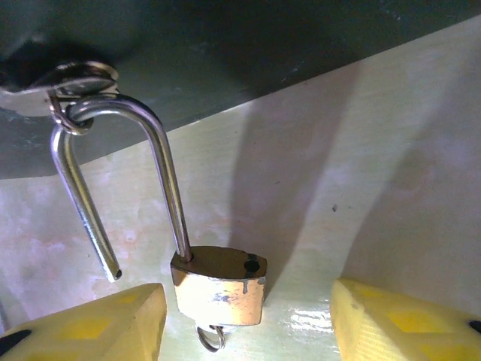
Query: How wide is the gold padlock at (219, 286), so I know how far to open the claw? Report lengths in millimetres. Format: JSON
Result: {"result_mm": 29}
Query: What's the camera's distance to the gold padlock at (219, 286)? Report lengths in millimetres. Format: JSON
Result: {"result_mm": 87}
